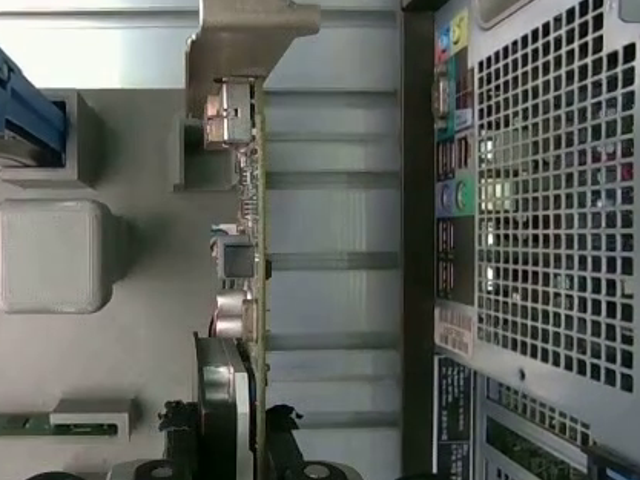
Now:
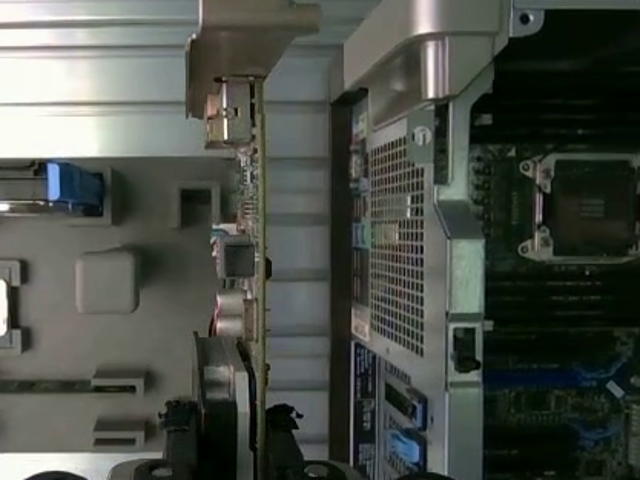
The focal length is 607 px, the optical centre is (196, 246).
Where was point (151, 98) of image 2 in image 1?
[140, 7]
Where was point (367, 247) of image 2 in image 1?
[469, 213]
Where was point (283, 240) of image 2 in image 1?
[324, 210]
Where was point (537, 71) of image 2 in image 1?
out of view
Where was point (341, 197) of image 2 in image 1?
[417, 146]
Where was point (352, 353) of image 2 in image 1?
[435, 374]
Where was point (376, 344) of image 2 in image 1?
[492, 362]
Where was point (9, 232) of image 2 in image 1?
out of view
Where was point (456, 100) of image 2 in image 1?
out of view
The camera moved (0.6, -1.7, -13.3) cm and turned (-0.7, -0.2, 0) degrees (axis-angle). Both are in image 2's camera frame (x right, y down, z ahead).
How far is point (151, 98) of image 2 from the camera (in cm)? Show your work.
Same point in image 1: (140, 7)
Lens distortion: small
With the camera's turn undone = (140, 7) rotated by (0.7, 0.2, 0) degrees = (142, -2)
Shift in y = -2 - 98 = -100 px
Pixels from centre = -2 - 246 = -248 px
Depth = (focal length * move down - pixels from centre * move ahead) / shift = (607 * (-1.7) - (-248) * (-13.3)) / (-100) = (-1031.9 - 3298.4) / (-100) = -4330.3 / (-100) = 43.3 cm
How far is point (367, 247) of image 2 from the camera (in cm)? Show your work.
Same point in image 1: (469, 213)
Lens distortion: small
With the camera's turn undone = (469, 213) rotated by (0.7, 0.2, 0) degrees = (472, 205)
Shift in x = 472 - 367 = 105 px
Pixels from centre = 472 - 196 = 276 px
Depth = (focal length * move right - pixels from centre * move ahead) / shift = (607 * 0.6 - 276 * (-13.3)) / 105 = (364.2 - (-3670.8)) / 105 = 4035 / 105 = 38.4 cm
